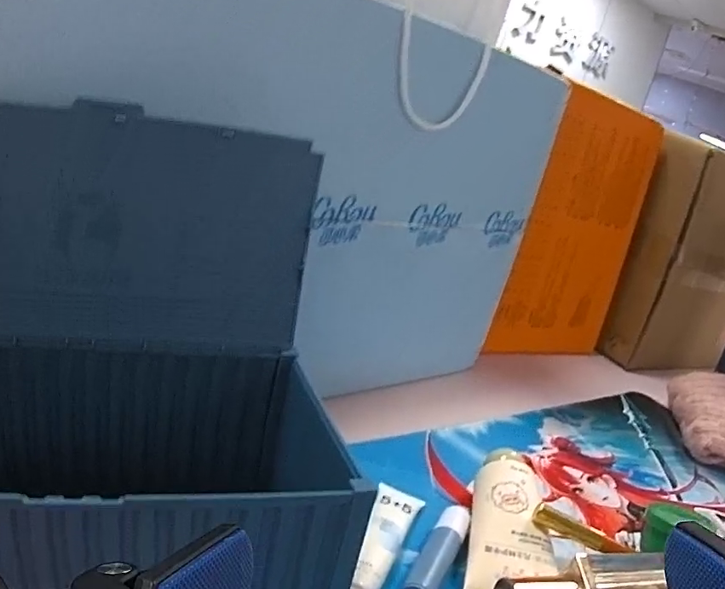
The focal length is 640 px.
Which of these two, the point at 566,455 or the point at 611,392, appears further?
the point at 611,392

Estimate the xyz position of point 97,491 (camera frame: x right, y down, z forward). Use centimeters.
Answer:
(-14.0, 9.6, 29.8)

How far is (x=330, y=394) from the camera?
0.47m

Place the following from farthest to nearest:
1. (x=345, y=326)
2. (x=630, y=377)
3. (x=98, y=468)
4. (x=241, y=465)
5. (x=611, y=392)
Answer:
(x=630, y=377) → (x=611, y=392) → (x=345, y=326) → (x=241, y=465) → (x=98, y=468)

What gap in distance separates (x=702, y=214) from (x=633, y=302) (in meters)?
0.13

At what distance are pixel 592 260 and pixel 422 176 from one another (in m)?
0.31

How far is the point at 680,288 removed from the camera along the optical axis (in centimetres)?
67.6

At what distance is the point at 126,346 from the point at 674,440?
19.71 inches

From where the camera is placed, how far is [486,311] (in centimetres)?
56.8

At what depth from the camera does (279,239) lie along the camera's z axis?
30.0 cm

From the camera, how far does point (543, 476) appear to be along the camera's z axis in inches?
17.14

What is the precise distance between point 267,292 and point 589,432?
0.35m

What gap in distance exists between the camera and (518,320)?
0.65 meters

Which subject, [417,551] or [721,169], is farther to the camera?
[721,169]

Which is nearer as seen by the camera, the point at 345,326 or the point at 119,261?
the point at 119,261

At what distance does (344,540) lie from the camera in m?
0.23

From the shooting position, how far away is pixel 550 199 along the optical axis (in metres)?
0.61

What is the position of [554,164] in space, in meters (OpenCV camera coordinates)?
(0.182, -0.130, 0.590)

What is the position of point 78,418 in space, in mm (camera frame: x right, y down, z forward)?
(-139, 55, 282)

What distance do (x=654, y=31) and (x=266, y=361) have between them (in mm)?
6810

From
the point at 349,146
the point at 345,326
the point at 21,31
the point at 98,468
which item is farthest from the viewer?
the point at 345,326

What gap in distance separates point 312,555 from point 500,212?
36.1cm

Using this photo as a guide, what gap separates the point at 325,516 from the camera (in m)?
0.22
